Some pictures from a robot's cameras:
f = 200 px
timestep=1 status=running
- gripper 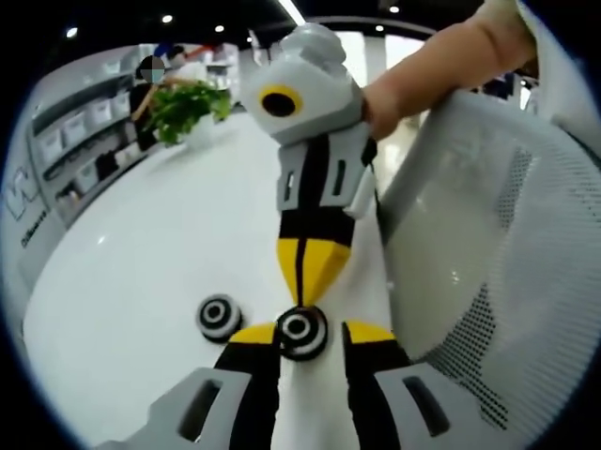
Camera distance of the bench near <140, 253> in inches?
9.4
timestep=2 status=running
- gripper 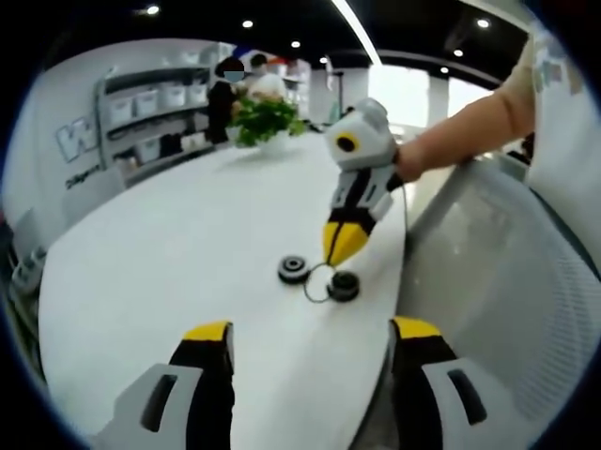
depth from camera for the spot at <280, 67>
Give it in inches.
109.5
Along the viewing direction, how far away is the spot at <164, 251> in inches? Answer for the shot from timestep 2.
12.6
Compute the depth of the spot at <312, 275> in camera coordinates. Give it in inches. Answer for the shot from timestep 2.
10.9
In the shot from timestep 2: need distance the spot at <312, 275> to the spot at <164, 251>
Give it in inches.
11.6
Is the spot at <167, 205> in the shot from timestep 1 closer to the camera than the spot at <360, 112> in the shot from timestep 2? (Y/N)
N.
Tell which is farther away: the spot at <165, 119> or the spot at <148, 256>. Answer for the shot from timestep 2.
spot at <165, 119>
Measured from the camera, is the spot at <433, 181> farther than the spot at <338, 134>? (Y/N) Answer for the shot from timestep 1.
Y.
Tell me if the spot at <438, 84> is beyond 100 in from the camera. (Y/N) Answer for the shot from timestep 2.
Y.
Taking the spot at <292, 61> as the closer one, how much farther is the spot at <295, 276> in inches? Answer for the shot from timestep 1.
1.9
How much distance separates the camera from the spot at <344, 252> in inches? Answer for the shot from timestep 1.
4.9
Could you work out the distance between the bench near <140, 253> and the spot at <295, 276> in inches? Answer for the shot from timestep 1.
11.1
